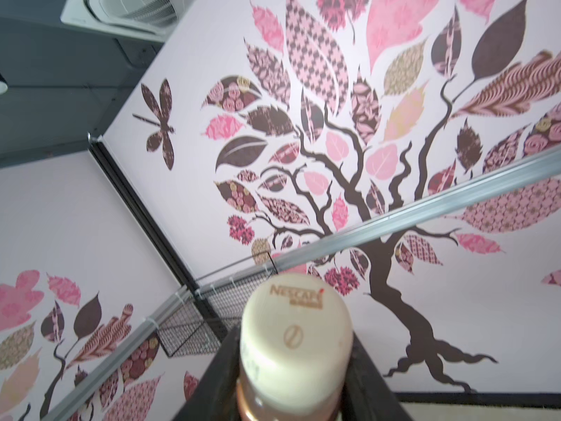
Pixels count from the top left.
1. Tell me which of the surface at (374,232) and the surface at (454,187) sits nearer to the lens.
The surface at (454,187)
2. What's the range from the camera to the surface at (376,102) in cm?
39.2 cm
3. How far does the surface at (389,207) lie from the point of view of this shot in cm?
46.0 cm
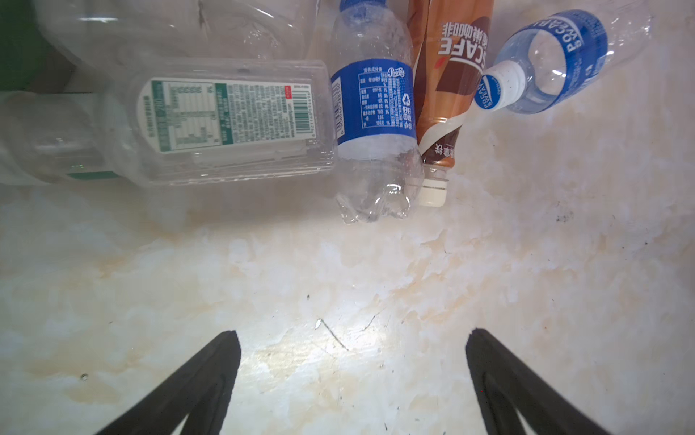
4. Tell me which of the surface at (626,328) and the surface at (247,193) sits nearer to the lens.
The surface at (247,193)
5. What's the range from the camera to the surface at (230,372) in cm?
9.0 cm
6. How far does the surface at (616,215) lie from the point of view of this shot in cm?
28.0 cm
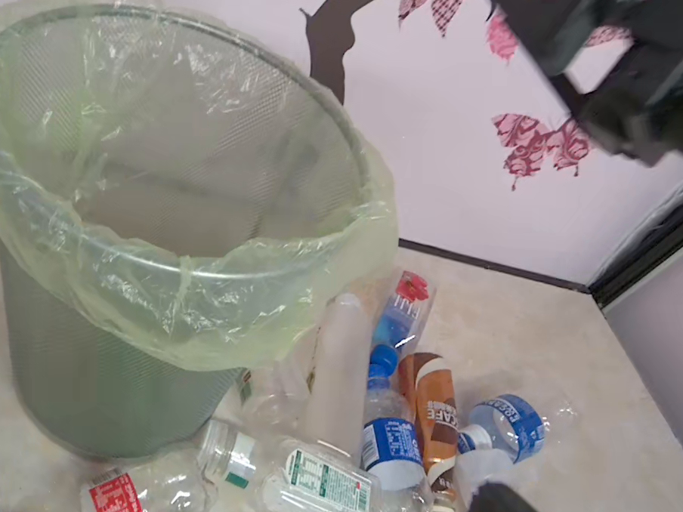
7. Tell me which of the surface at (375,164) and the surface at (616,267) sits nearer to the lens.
The surface at (375,164)
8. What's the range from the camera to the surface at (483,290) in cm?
85.3 cm
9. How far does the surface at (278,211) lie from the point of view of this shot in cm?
44.8 cm
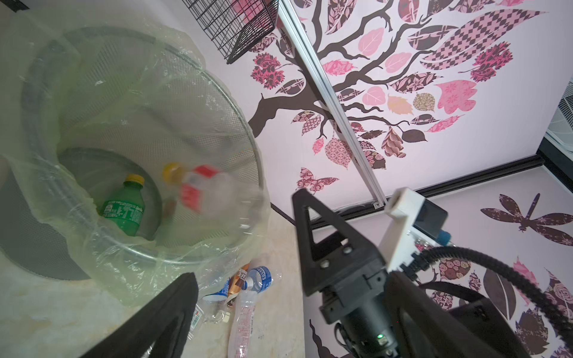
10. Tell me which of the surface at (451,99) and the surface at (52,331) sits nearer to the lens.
The surface at (52,331)
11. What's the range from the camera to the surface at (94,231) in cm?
13.7 cm
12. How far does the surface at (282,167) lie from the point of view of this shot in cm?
77.4 cm
